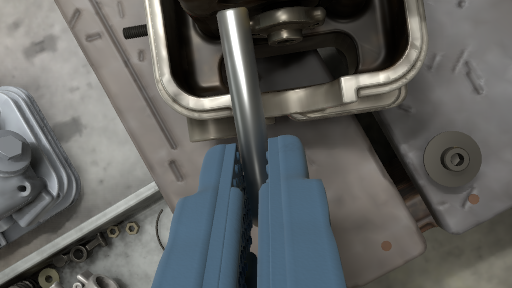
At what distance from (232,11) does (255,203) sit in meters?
0.060

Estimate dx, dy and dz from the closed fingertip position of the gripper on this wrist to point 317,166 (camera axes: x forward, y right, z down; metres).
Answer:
(0.092, 0.032, 0.001)

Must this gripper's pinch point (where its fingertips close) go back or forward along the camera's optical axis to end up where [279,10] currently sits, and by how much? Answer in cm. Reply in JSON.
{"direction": "forward", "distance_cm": 2.0}

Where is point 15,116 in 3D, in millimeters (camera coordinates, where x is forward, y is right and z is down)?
(423, -221, -25)

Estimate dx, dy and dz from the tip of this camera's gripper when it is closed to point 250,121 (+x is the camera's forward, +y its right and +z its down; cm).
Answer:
(-0.9, -0.3, -1.8)

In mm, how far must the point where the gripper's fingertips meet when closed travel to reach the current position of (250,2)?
64

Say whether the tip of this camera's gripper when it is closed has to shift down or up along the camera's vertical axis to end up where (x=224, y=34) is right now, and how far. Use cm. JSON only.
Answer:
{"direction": "up", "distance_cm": 4.4}

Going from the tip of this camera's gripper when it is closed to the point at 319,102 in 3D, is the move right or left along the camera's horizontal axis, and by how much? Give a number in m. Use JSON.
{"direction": "right", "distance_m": 0.026}

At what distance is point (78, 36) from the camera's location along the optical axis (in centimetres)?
25.6

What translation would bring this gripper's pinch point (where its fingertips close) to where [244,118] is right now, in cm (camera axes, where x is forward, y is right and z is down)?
(-0.9, -0.5, -1.9)

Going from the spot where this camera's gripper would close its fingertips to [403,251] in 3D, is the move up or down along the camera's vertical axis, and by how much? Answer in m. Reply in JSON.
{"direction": "down", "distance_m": 0.046}

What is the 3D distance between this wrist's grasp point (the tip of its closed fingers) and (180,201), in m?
0.039

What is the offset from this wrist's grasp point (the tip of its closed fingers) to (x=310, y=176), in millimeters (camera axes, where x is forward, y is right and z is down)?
(93, 28, 6)

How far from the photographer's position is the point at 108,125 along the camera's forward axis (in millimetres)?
451

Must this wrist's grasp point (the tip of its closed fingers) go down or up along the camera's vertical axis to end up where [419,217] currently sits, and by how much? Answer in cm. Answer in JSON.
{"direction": "down", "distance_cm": 3.1}

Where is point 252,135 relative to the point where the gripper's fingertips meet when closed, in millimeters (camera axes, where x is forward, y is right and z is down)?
(-8, -2, -14)

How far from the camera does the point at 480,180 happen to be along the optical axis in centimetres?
23.9

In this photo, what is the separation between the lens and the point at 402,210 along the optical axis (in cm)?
24.2
